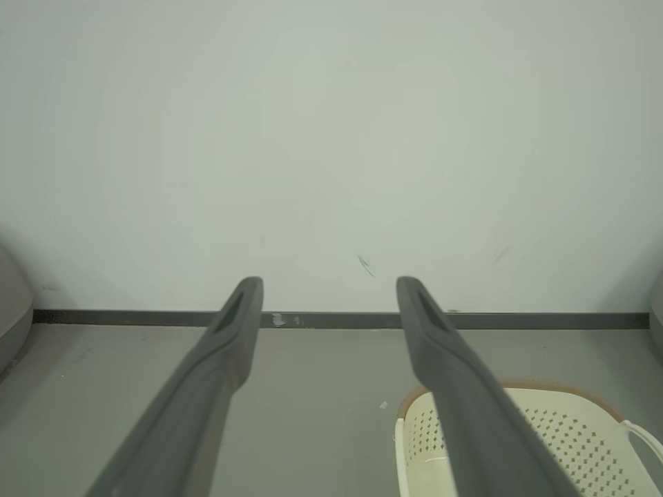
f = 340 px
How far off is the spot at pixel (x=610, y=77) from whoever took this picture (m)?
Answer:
0.453 m or so.
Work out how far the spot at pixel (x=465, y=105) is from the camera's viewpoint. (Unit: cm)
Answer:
Looks like 49.6 cm.
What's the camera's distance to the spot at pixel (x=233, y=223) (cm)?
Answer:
Roughly 65.0 cm.
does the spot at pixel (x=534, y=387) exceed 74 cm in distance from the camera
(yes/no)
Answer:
no
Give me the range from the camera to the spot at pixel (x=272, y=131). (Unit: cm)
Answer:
Depth: 54.5 cm.
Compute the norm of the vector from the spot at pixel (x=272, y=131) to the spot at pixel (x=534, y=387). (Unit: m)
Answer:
Somewhere around 0.537 m.
